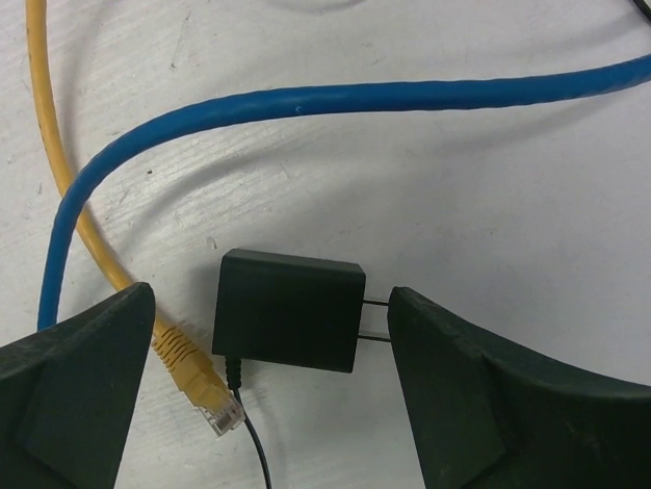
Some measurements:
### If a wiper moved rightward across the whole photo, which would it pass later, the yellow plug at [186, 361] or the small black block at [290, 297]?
the small black block

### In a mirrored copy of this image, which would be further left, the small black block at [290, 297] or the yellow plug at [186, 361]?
the small black block

